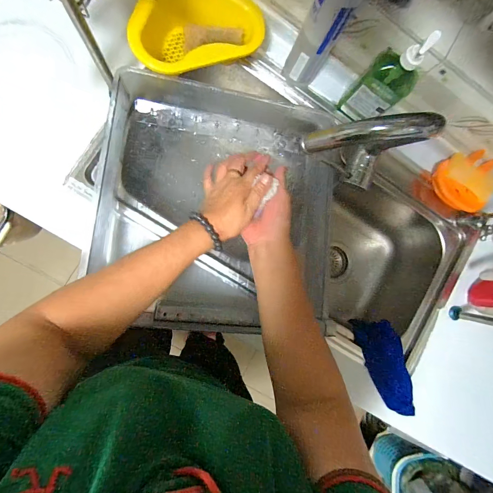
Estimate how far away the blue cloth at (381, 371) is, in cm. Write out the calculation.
Endpoints: (365, 321), (410, 416)
Real size ≈ 22.3 cm
Size in the image = √((410 − 365)² + (416 − 321)²) = 105 px
Focal length ≈ 280 px
Distance from the camera = focal length × real size ÷ size in the image = 280 × 22.3 ÷ 105 = 59.5 cm
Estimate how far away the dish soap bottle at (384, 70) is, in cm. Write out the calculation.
Endpoints: (434, 30), (357, 120)
Real size ≈ 21.3 cm
Size in the image = √((434 − 357)² + (120 − 30)²) = 118 px
Distance from the camera = focal length × real size ÷ size in the image = 280 × 21.3 ÷ 118 = 50.5 cm
